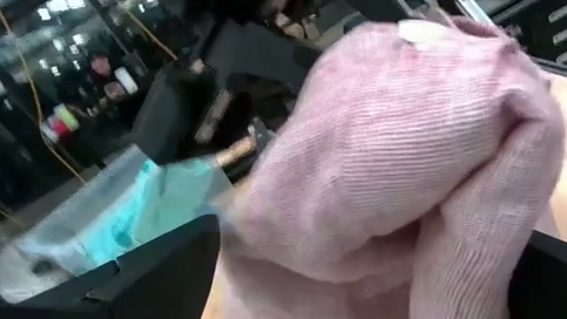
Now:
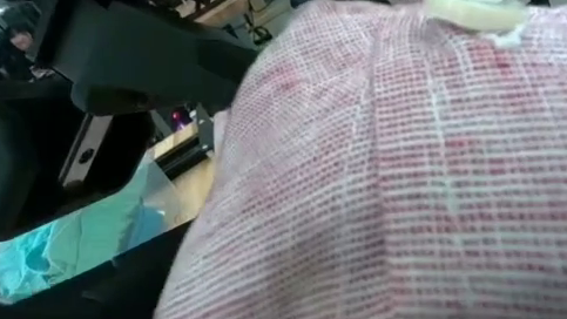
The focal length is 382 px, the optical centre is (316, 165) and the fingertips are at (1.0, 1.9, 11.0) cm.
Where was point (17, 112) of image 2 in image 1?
[183, 88]
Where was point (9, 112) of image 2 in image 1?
[180, 88]
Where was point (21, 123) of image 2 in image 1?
[185, 95]
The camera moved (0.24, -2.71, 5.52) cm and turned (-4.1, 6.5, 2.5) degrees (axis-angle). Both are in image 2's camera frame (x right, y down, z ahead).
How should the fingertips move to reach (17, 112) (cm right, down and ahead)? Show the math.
Same point in image 1: (183, 88)
Lens distortion: small
With the camera's turn undone = (183, 88) rotated by (4.1, -6.5, -2.5) degrees = (125, 62)
Shift in x = 125 - 17 = 108 px
Pixels from centre = 125 - 316 = -191 px
Depth = (focal length · move right - pixels from centre · move ahead) / shift = (382 · 0.24 - (-191) · 5.52) / 108 = (91.68 - (-1054.32)) / 108 = 1146 / 108 = 10.6 cm
Right of the camera = (x - centre x) · depth / focal length = (17 - 316) · 10.6 / 382 = -8.3 cm
Down from the camera = (y - centre y) · depth / focal length = (112 - 165) · 10.6 / 382 = -1.5 cm
From the fingertips = (right, down, depth) - fingertips = (-8.3, -1.5, 10.6) - (1.0, 1.9, 11.0) = (-9.3, -3.4, -0.4) cm
Between the fingers? no
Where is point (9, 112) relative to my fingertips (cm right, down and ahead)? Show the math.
Same point in image 1: (180, 88)
Lens distortion: small
With the camera's turn undone = (180, 88) rotated by (4.1, -6.5, -2.5) degrees = (122, 62)
Shift in x = 122 - 9 = 113 px
Pixels from centre = 122 - 316 = -194 px
Depth = (focal length · move right - pixels from centre · move ahead) / shift = (382 · 0.24 - (-194) · 5.52) / 113 = (91.68 - (-1070.88)) / 113 = 1162.56 / 113 = 10.3 cm
Right of the camera = (x - centre x) · depth / focal length = (9 - 316) · 10.3 / 382 = -8.3 cm
Down from the camera = (y - centre y) · depth / focal length = (112 - 165) · 10.3 / 382 = -1.4 cm
From the fingertips = (right, down, depth) - fingertips = (-8.3, -1.4, 10.3) - (1.0, 1.9, 11.0) = (-9.3, -3.3, -0.7) cm
Between the fingers? no
